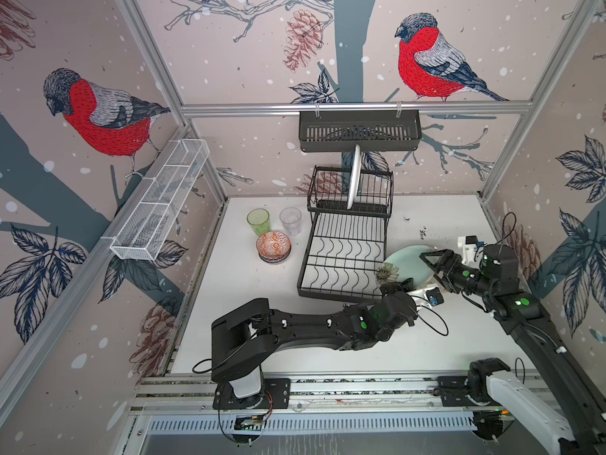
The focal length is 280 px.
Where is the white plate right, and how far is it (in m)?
(355, 175), 0.783 m
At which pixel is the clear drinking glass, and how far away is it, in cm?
(291, 218), 112.9 cm
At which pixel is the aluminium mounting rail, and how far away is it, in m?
(488, 394), 0.638 m
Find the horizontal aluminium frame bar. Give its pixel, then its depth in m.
(299, 110), 0.927 m
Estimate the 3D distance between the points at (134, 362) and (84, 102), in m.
0.66
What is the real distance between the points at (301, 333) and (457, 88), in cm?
90.9
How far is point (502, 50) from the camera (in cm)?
83.7
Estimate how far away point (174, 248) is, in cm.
93.5
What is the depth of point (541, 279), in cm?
93.2
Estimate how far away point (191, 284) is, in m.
1.02
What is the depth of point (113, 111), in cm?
70.0
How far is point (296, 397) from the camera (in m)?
0.75
